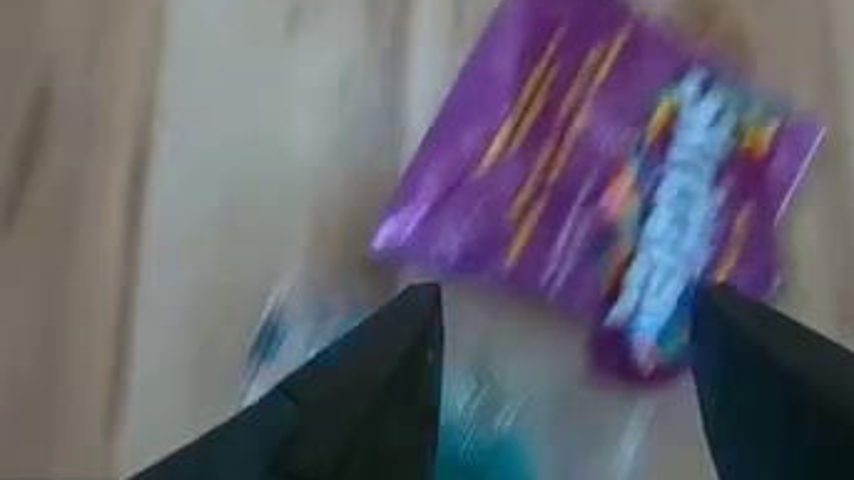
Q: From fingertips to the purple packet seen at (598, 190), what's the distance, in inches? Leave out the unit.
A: 2.0
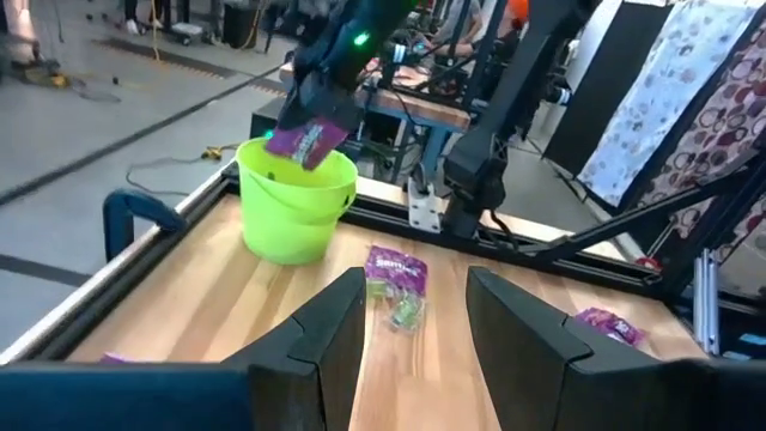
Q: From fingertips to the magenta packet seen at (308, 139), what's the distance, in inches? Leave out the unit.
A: 14.3
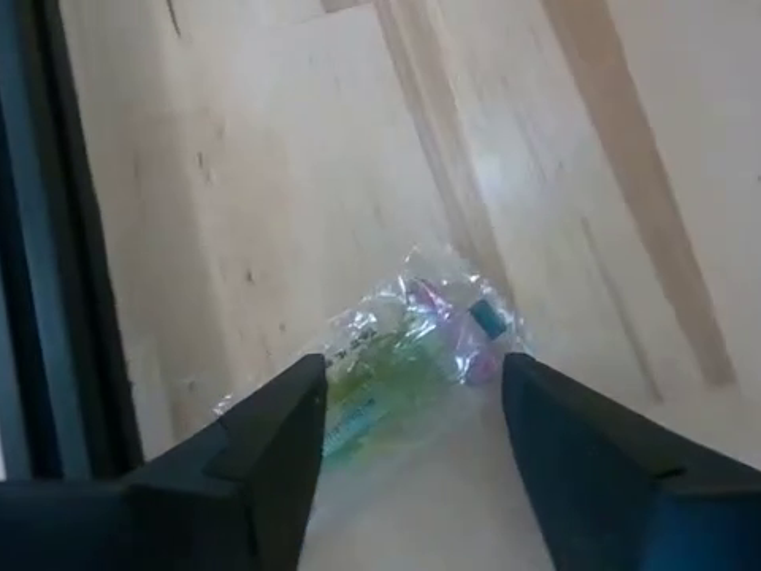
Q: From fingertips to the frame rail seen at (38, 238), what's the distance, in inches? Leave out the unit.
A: 3.8
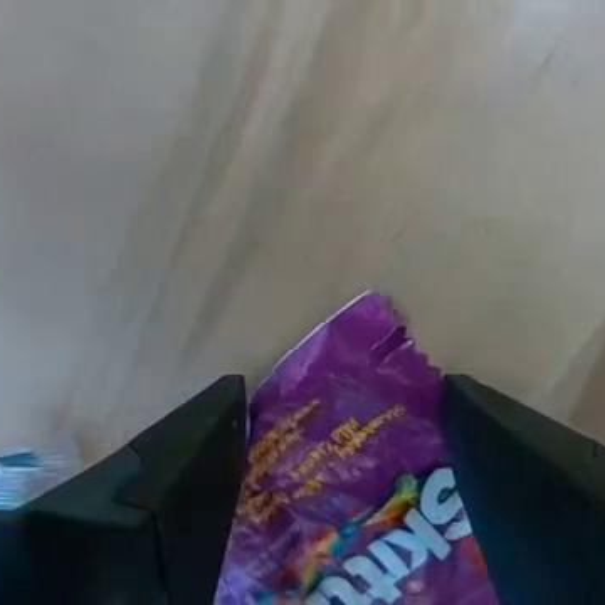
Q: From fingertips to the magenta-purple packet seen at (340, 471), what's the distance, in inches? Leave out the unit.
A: 0.5
